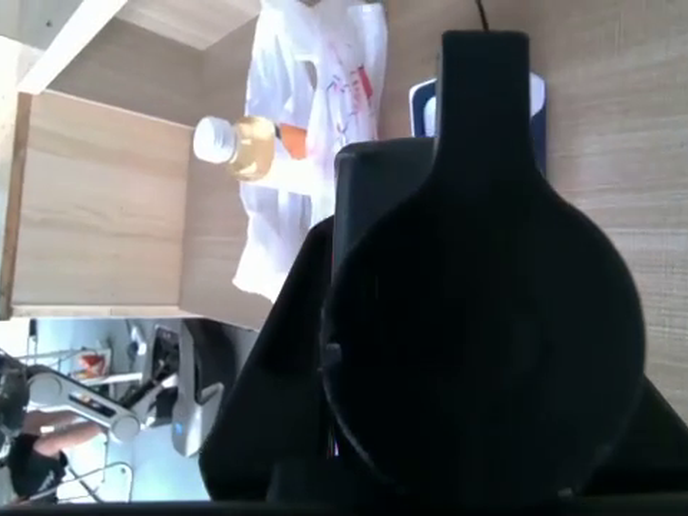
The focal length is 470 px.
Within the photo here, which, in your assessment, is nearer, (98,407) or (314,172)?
(314,172)

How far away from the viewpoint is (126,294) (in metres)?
0.816

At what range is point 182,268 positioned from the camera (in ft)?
2.868

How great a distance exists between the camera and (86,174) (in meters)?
0.766

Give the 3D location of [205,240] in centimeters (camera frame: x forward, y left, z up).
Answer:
(82.2, 23.5, 3.1)

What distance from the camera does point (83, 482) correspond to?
2921 millimetres

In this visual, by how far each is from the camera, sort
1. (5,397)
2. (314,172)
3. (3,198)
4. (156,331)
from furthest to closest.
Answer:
(156,331), (5,397), (3,198), (314,172)

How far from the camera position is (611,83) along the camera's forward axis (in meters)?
0.349

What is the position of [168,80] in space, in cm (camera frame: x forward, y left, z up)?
(82.1, 29.9, 30.4)

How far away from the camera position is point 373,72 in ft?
1.641

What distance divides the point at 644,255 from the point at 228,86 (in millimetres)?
697

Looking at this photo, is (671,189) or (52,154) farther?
(52,154)

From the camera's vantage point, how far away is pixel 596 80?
0.358 m

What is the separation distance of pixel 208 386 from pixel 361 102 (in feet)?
5.545

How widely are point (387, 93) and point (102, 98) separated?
49.1 centimetres

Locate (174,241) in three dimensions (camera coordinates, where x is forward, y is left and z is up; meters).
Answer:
(0.862, 0.302, 0.030)

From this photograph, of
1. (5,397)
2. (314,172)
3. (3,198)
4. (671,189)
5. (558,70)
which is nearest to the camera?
(671,189)

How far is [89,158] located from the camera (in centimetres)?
76.8

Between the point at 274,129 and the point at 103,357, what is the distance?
3147 mm

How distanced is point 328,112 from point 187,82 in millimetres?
492

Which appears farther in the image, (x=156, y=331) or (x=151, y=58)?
(x=156, y=331)

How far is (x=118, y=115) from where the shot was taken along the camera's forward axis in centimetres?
79.0

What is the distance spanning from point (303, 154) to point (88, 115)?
483 millimetres
